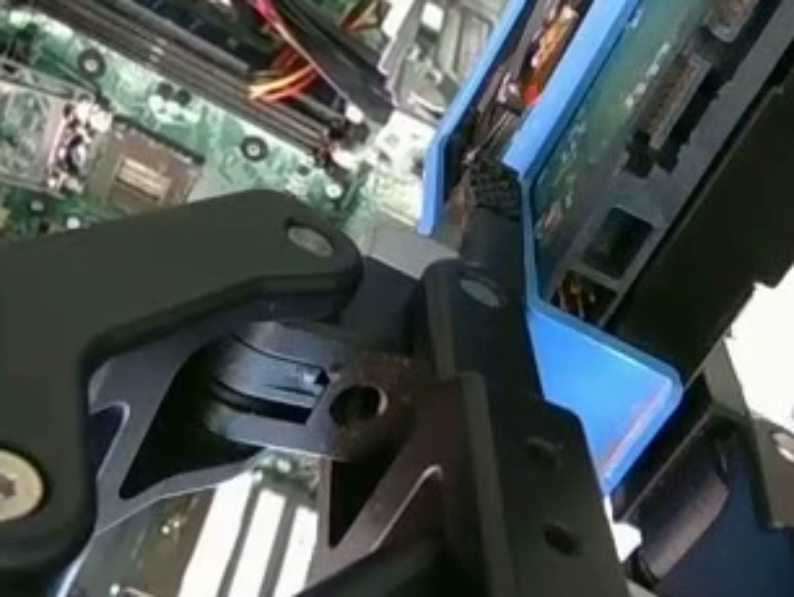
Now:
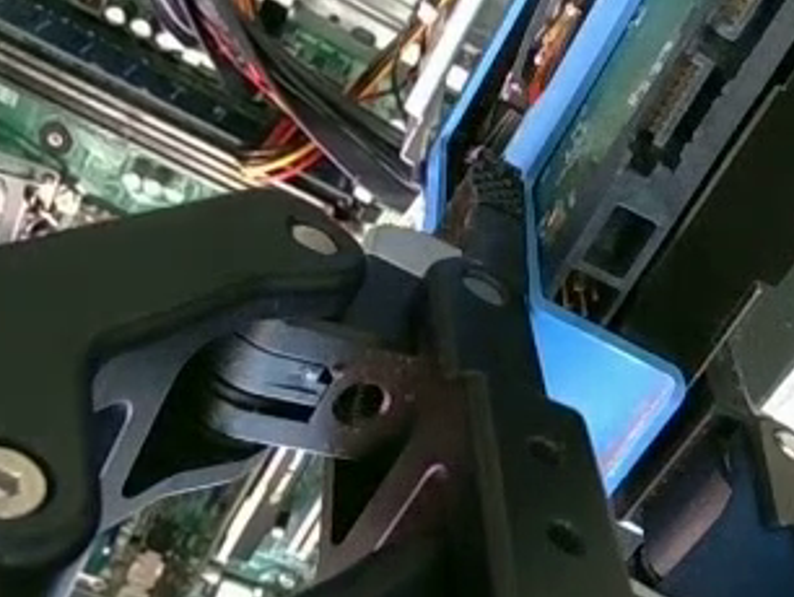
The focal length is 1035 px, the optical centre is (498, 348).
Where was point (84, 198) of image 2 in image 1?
[115, 117]
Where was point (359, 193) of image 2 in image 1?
[350, 112]
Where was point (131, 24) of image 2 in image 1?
out of view
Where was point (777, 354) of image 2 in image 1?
hidden
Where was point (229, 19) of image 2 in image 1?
out of view
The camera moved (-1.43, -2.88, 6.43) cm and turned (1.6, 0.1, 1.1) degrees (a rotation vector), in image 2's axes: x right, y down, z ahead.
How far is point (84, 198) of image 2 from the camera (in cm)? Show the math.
In image 1: (115, 117)
Lens distortion: small
Without the rotation = (115, 117) rotated by (-1.6, -0.1, -1.1) degrees = (111, 154)
Shift in y = 154 - 198 = -44 px
Pixels from centre = 154 - 348 = -194 px
Depth = (focal length * move down - pixels from centre * move ahead) / shift = (1035 * (-2.88) - (-194) * 6.43) / (-44) = (-2980.8 - (-1247.42)) / (-44) = -1733.38 / (-44) = 39.4 cm
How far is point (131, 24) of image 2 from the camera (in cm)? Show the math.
In image 1: out of view, so can't triangulate
Depth by eye ≈ 34.5 cm
